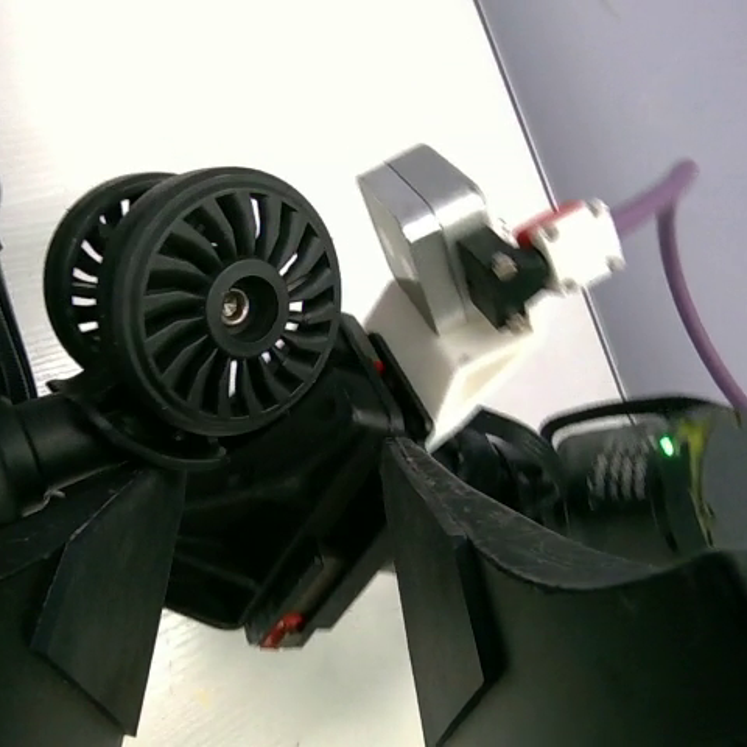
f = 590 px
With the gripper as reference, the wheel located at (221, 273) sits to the left.
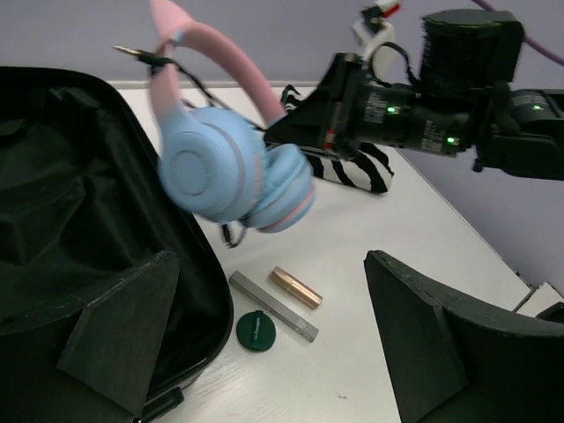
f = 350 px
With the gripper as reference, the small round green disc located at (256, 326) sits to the left.
